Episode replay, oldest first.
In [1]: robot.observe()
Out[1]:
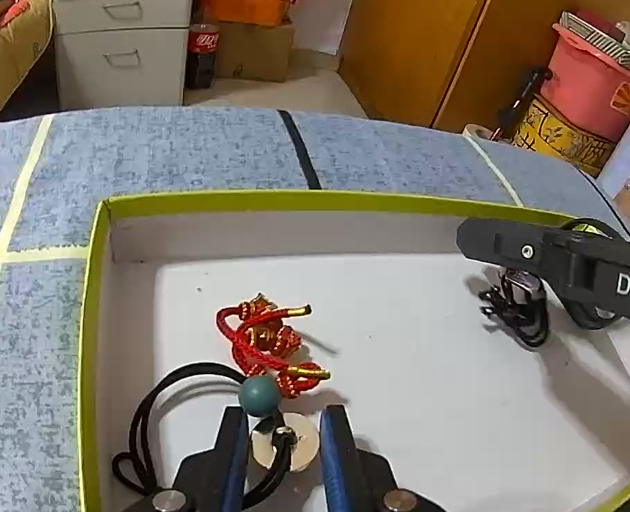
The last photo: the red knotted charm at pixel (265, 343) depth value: 14.3 cm
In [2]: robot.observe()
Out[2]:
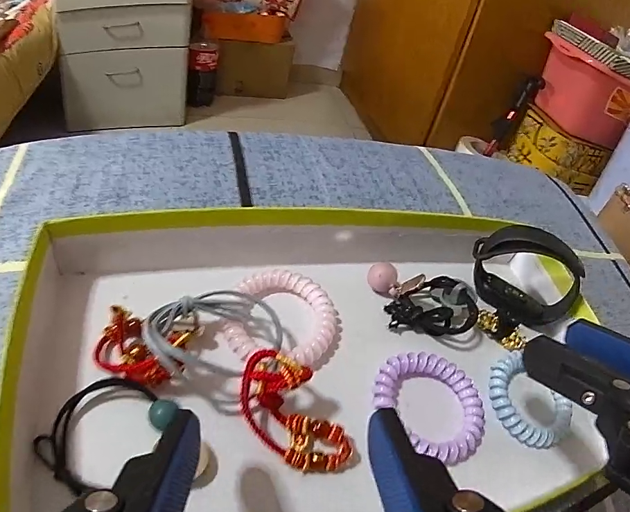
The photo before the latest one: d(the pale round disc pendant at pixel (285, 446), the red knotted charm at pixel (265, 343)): 4.1 cm
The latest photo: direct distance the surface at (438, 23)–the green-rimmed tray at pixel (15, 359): 112.7 cm
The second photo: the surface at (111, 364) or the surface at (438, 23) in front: the surface at (111, 364)
